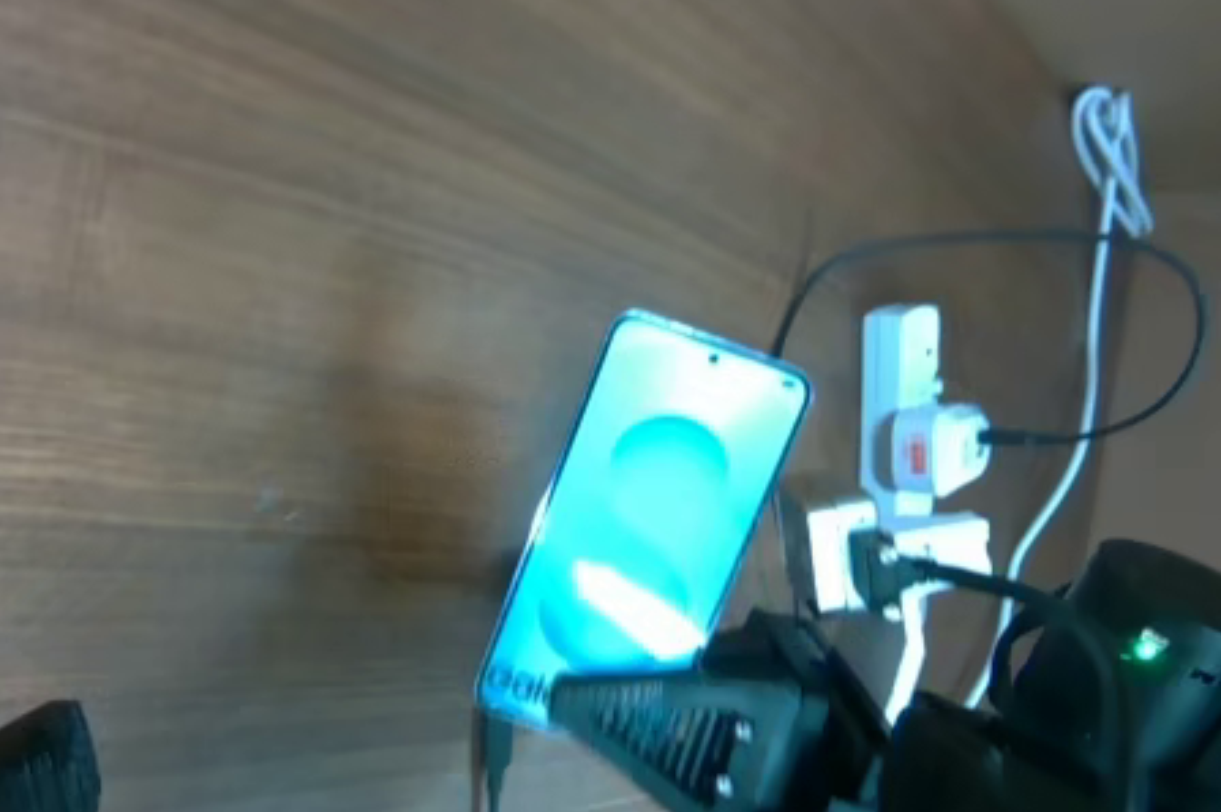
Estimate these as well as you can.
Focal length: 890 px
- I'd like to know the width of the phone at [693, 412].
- about 6.8 centimeters
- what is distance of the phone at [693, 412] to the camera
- about 28.0 centimeters
